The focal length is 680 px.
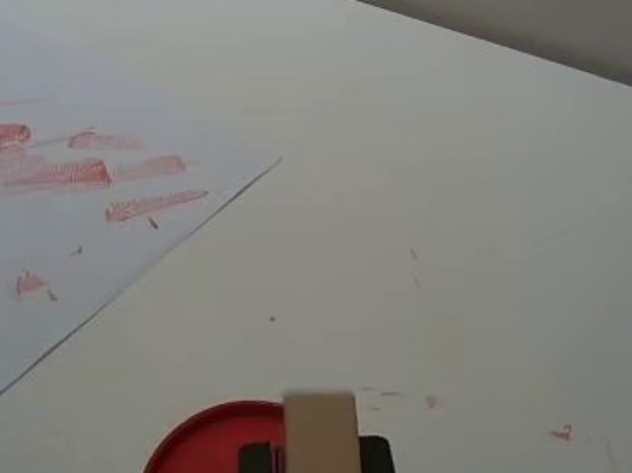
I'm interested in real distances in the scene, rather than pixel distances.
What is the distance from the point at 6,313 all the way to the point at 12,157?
0.084m

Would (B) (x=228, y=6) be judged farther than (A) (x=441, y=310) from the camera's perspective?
Yes

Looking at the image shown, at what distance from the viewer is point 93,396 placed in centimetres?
21.1

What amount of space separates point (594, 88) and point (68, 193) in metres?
0.265

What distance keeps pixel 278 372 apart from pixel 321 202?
8.6 cm

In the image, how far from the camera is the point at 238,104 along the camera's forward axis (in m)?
0.324

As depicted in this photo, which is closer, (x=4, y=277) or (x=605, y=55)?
(x=4, y=277)

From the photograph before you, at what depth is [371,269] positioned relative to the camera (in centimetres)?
26.1

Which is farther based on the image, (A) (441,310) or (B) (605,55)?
(B) (605,55)

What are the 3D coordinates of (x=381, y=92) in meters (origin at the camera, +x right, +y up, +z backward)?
(0.032, 0.071, -0.341)

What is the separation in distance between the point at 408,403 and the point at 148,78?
207 mm

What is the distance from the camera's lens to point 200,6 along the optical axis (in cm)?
38.4

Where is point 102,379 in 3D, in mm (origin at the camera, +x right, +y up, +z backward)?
(-69, -46, -215)

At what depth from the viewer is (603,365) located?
23.7cm

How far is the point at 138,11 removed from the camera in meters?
0.375

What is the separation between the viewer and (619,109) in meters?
0.346

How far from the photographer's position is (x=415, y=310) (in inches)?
9.76

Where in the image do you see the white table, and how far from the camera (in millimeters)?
[574,270], 269 millimeters
